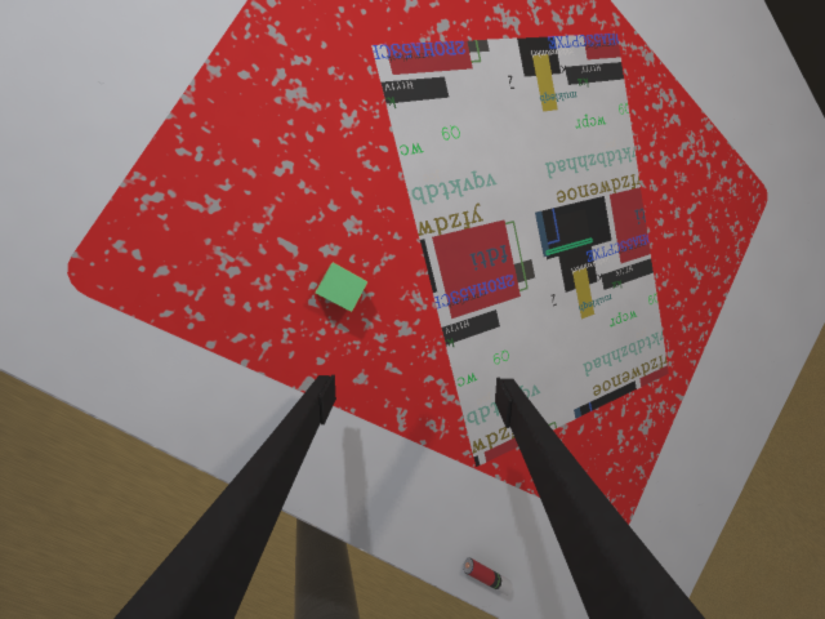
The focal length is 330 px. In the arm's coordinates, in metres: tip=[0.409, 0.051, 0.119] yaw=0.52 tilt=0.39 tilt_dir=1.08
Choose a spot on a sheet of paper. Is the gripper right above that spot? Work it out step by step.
Sheet of paper: at (527, 221)
Where the gripper would land: (392, 368)
Gap right in the picture ≈ 0.106 m
Gap up in the picture ≈ 0.106 m
Picture right, in the arm's axes = (cos(yaw), sin(yaw)) = (cos(0.52), sin(0.52)) = (0.868, 0.497)
Picture up, in the arm's axes = (-sin(yaw), cos(yaw)) = (-0.497, 0.868)
Move = gap right × picture right + gap up × picture up = 0.106 × (0.868, 0.497) + 0.106 × (-0.497, 0.868) = (0.039, 0.145) m
New position = tip + move = (0.409, 0.051) + (0.039, 0.145) = (0.448, 0.196) m
Length of the move = √(0.039² + 0.145²) = 0.150 m
Lined up (within 0.02 m)? 0.150 ≥ 0.02, so no
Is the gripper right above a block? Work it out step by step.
Block: at (340, 286)
Where the gripper would land: (392, 368)
Gap right in the picture ≈ -0.036 m
Gap up in the picture ≈ 0.054 m
Picture right, in the arm's axes = (cos(yaw), sin(yaw)) = (cos(0.52), sin(0.52)) = (0.868, 0.497)
Picture up, in the arm's axes = (-sin(yaw), cos(yaw)) = (-0.497, 0.868)
Move = gap right × picture right + gap up × picture up = -0.036 × (0.868, 0.497) + 0.054 × (-0.497, 0.868) = (-0.058, 0.029) m
New position = tip + move = (0.409, 0.051) + (-0.058, 0.029) = (0.351, 0.080) m
Length of the move = √((-0.058)² + 0.029²) = 0.065 m
Lined up (within 0.02 m)? 0.065 ≥ 0.02, so no
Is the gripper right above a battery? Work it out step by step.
Battery: at (487, 577)
Where the gripper would land: (392, 368)
Gap right in the picture ≈ 0.071 m
Gap up in the picture ≈ -0.159 m
Picture right, in the arm's axes = (cos(yaw), sin(yaw)) = (cos(0.52), sin(0.52)) = (0.868, 0.497)
Picture up, in the arm's axes = (-sin(yaw), cos(yaw)) = (-0.497, 0.868)
Move = gap right × picture right + gap up × picture up = 0.071 × (0.868, 0.497) + (-0.159) × (-0.497, 0.868) = (0.141, -0.103) m
New position = tip + move = (0.409, 0.051) + (0.141, -0.103) = (0.550, -0.052) m
Length of the move = √(0.141² + (-0.103)²) = 0.175 m
Lined up (within 0.02 m)? 0.175 ≥ 0.02, so no
